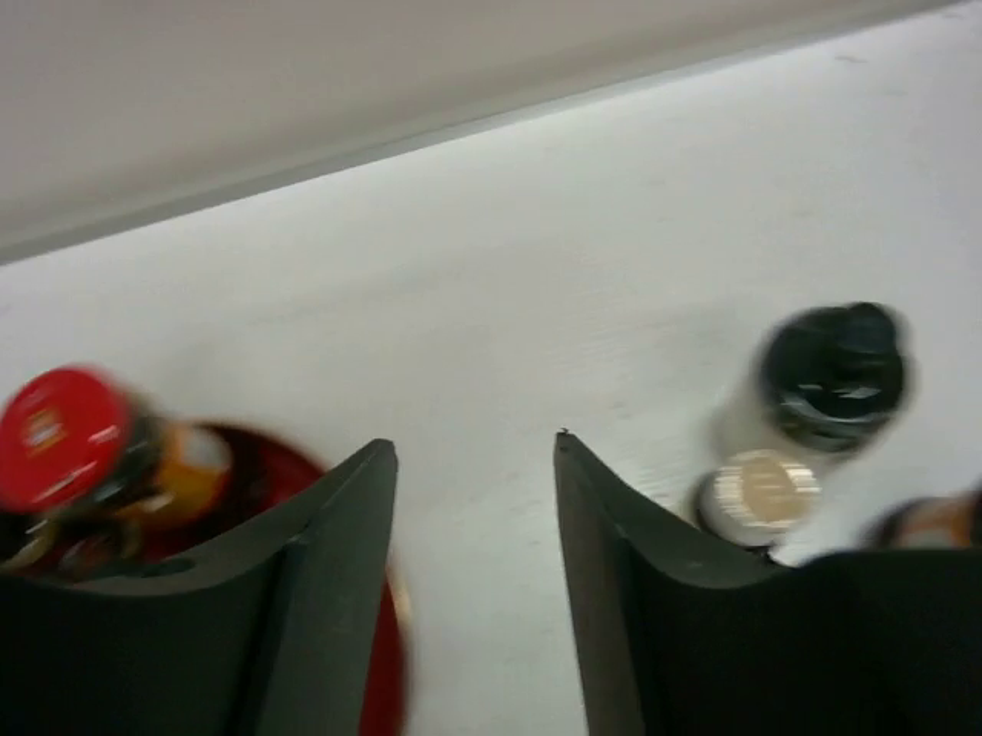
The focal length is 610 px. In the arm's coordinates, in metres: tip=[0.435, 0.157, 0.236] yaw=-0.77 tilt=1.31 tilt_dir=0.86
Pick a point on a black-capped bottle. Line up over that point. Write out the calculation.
Black-capped bottle: at (835, 370)
Spot straight below the gripper: (563, 564)
Gap right in the image ≈ 0.123 m
Gap up in the image ≈ 0.055 m
Image right, in the arm's axes = (cos(yaw), sin(yaw)) = (cos(-0.77), sin(-0.77)) = (0.718, -0.696)
Image up, in the arm's axes = (-sin(yaw), cos(yaw)) = (0.696, 0.718)
Move = gap right × image right + gap up × image up = 0.123 × (0.718, -0.696) + 0.055 × (0.696, 0.718) = (0.127, -0.046) m
Target = tip + move = (0.435, 0.157) + (0.127, -0.046) = (0.562, 0.111) m
Length of the move = √(0.127² + (-0.046)²) = 0.135 m
Lined up already (within 0.02 m)? 0.135 ≥ 0.02, so no
